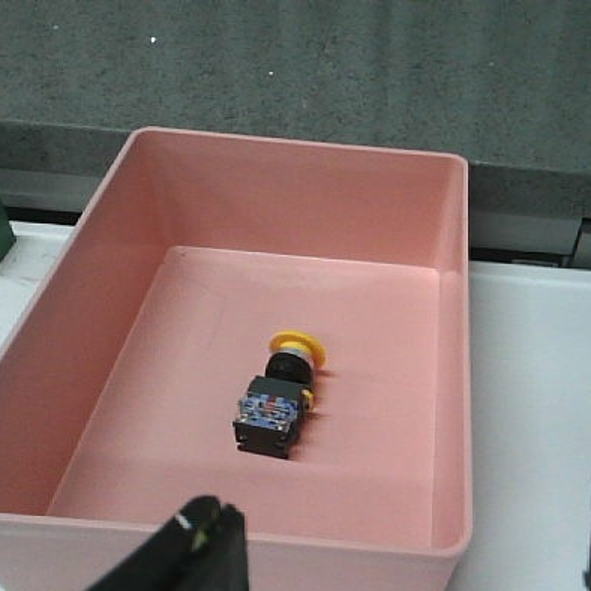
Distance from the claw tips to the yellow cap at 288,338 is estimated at 38.0cm.
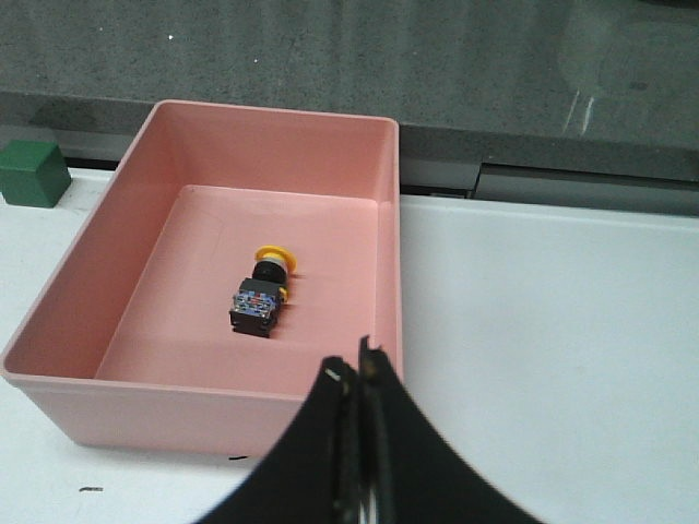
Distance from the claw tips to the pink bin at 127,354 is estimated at 37.6cm.
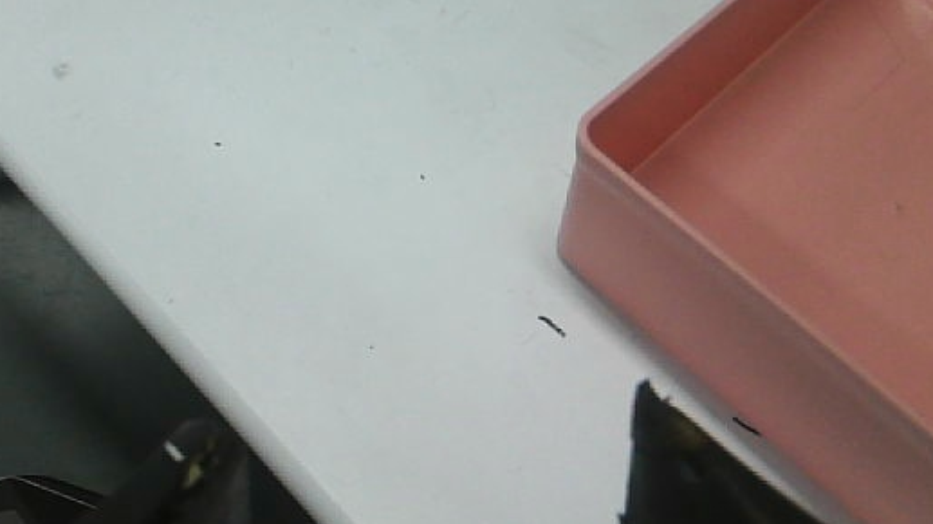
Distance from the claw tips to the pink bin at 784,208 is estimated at 39.5cm.
